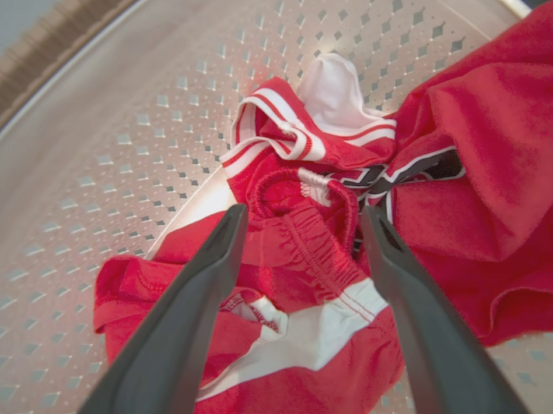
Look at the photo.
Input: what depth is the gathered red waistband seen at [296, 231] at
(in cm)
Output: ~14.3cm.
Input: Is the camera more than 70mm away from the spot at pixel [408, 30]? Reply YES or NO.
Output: YES.
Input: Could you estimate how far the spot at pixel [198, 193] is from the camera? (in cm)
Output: ~20.4cm.
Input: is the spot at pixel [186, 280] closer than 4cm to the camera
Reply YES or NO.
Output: NO.
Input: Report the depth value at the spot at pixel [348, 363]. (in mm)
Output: ~140mm.
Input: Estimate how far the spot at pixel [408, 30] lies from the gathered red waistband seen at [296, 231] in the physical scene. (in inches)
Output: ~4.9in.
